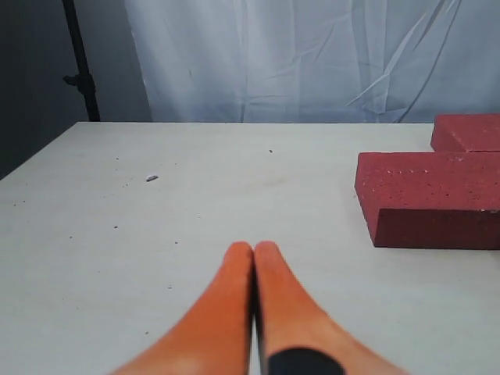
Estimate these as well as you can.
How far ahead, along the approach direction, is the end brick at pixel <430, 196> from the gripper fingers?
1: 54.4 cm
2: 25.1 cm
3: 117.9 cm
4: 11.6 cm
2
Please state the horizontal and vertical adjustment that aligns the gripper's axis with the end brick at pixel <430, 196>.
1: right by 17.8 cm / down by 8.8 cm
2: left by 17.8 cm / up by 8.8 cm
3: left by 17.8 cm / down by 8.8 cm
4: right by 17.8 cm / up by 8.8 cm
1
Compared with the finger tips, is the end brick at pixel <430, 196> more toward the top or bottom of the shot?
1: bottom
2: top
2
